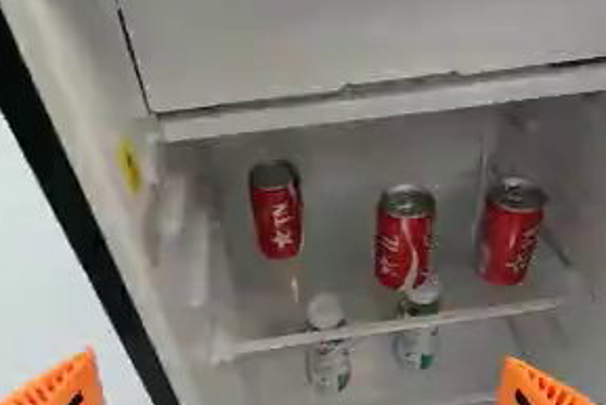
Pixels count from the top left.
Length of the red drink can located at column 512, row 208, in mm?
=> Maybe 111mm.
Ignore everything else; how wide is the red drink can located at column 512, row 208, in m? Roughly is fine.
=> Somewhere near 0.06m.
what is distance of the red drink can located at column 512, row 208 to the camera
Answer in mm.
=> It's roughly 478mm from the lens.
